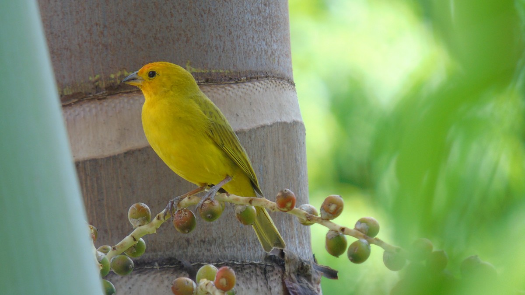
Can you tell whether the yellow bird at (197, 139) is broader than 0.022 metres? Reply YES or NO. YES
From where this photo was taken, how far away is the yellow bird at (197, 139)? 0.508 metres
